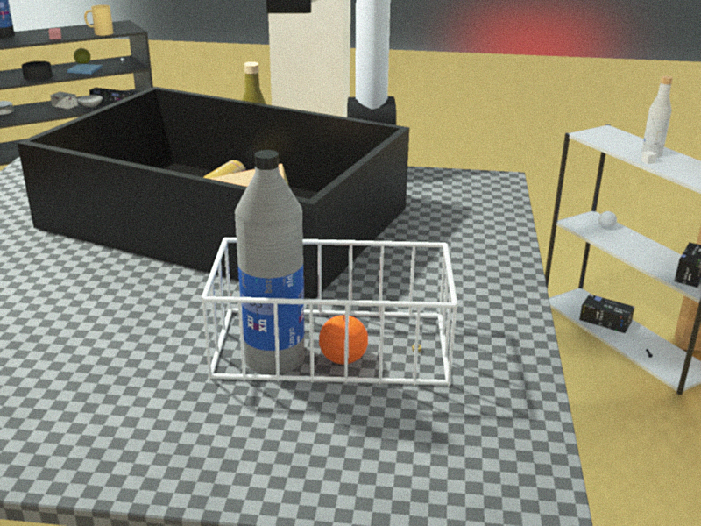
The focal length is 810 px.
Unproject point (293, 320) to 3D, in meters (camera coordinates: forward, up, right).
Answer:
(1.114, -0.079, -0.077)

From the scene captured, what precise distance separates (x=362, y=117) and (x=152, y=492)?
37.92 inches

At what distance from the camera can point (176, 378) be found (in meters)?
1.130

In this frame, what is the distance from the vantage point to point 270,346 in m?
1.118

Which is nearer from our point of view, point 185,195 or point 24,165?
point 185,195

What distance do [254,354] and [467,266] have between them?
46.3 cm

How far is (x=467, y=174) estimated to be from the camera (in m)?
1.804

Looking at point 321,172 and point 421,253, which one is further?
point 321,172

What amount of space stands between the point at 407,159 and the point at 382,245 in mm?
413

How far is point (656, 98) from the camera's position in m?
2.321

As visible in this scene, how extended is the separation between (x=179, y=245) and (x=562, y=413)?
2.294 ft

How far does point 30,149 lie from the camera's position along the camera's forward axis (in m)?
1.453

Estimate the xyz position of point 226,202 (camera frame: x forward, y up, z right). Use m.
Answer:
(1.312, 0.097, -0.200)

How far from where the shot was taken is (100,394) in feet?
3.598

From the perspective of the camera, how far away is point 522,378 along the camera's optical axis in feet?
3.737

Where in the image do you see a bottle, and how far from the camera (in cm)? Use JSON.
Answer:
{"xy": [271, 267], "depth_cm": 105.9}

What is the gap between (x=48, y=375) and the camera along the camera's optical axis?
1132mm
